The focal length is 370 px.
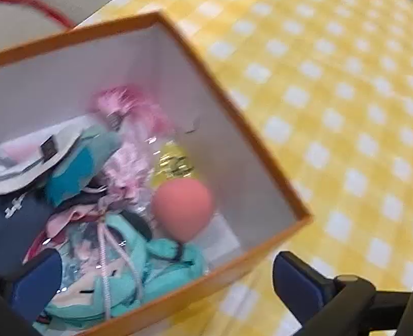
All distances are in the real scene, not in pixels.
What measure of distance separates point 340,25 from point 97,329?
580mm

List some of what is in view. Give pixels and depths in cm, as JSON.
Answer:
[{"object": "turquoise drawstring pouch", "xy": [125, 276], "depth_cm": 27.0}]

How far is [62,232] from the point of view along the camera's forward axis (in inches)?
11.19

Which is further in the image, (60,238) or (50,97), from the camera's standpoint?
(50,97)

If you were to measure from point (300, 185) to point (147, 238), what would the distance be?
176 millimetres

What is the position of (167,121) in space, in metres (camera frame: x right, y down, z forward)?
(-0.038, -0.046, 0.374)

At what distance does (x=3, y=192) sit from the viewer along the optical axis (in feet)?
0.85

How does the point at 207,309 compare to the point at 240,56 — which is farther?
the point at 240,56

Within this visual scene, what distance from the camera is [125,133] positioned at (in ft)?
1.22

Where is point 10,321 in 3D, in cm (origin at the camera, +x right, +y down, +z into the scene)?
(-3.9, 3.1, 6.5)

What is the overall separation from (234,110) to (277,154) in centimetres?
14.6

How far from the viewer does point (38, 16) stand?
0.45 metres

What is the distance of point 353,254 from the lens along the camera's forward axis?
1.204ft

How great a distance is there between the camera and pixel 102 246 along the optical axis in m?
0.27

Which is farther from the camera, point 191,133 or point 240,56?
point 240,56

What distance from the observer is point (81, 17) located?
1.553ft

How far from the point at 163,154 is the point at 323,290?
28.1cm

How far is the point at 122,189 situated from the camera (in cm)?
30.3
